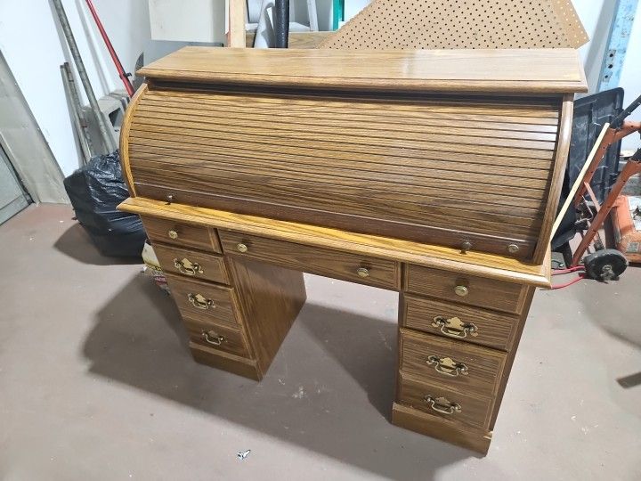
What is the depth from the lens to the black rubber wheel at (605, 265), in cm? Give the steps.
Edges: (583, 264), (628, 264)
Actual size across the line of sight ~ 23.4 cm
Apparent size = 628 - 583 = 45 px
Focal length ~ 420 px
Depth = focal length * actual size / apparent size = 420 * 23.4 / 45 = 218.4 cm
